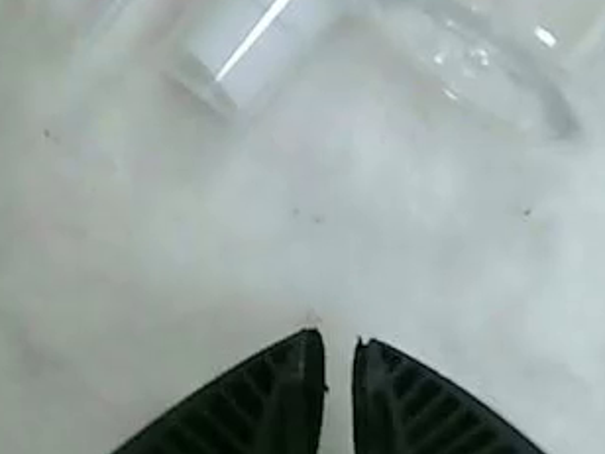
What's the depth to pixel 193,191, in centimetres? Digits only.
15.7
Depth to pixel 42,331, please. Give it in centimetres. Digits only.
15.8
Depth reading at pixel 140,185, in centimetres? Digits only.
15.8
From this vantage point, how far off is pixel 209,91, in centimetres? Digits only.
15.2
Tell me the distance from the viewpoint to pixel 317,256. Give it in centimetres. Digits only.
15.4
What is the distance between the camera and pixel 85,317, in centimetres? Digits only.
15.7
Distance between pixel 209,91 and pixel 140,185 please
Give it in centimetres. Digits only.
2.1
